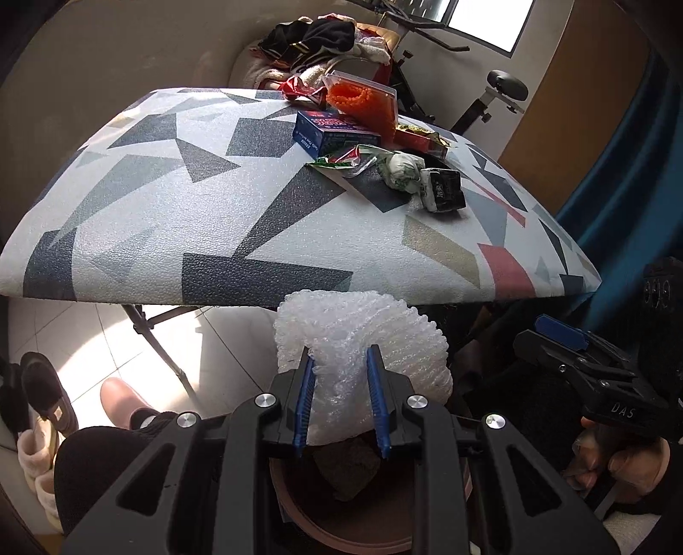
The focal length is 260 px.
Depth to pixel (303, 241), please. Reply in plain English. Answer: The distance between the camera and pixel (303, 241) comes out to 19.1 cm.
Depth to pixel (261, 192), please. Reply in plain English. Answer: The distance between the camera and pixel (261, 192) comes out to 21.6 cm.
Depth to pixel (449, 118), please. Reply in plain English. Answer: The distance between the camera and pixel (449, 118) comes out to 117.0 cm.
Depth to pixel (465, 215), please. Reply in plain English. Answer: The distance between the camera and pixel (465, 215) comes out to 29.1 cm.
